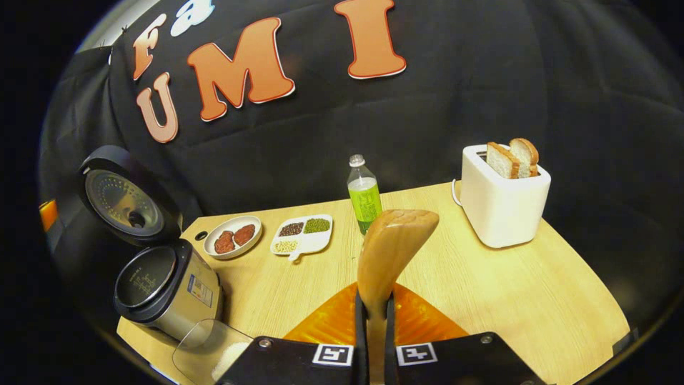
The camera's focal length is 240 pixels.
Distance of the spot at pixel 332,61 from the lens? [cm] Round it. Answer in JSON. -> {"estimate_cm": 52}
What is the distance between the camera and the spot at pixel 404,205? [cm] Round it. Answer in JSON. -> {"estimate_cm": 58}
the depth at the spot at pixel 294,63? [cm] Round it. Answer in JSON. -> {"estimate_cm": 53}
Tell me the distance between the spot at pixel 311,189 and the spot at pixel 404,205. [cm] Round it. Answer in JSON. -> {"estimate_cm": 31}
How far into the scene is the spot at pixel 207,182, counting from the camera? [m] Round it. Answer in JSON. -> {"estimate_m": 0.78}
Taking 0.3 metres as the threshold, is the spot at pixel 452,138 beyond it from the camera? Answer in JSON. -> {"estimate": true}
